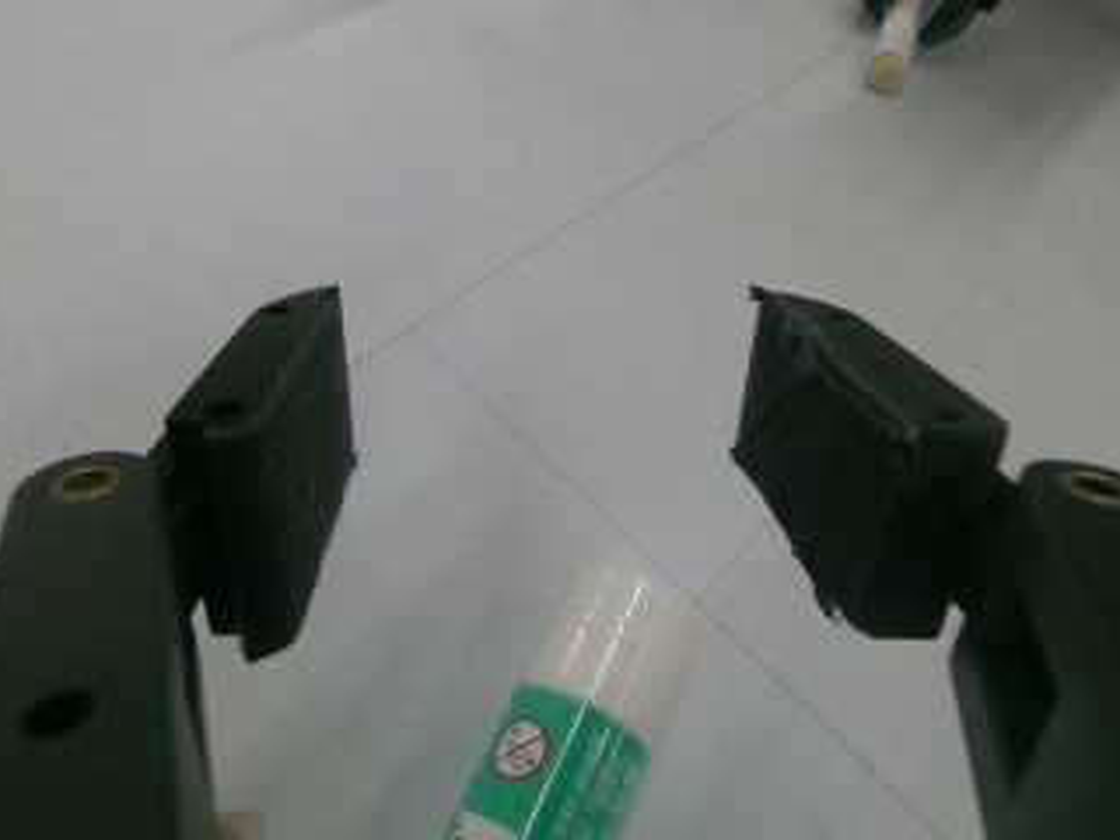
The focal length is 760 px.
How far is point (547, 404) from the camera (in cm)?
18.2
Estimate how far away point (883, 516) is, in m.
0.078
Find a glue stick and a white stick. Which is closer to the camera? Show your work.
Glue stick: pixel (551, 792), depth ≈ 11.5 cm
White stick: pixel (890, 64), depth ≈ 26.5 cm
Comparison: 11.5 < 26.5
Closer: glue stick
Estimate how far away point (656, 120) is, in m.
0.243
